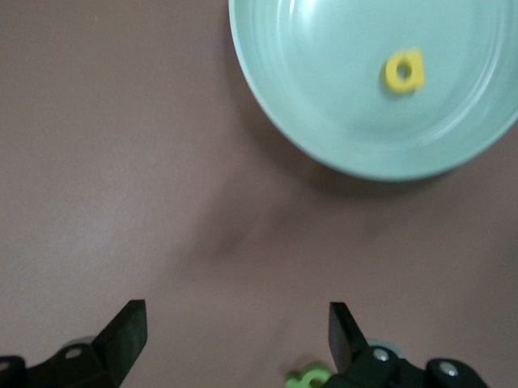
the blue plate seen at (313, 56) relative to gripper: 4.5 centimetres to the right, 14.4 centimetres up, 5.2 centimetres forward.
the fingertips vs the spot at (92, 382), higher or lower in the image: Higher.
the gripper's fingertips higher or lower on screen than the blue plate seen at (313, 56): Lower.
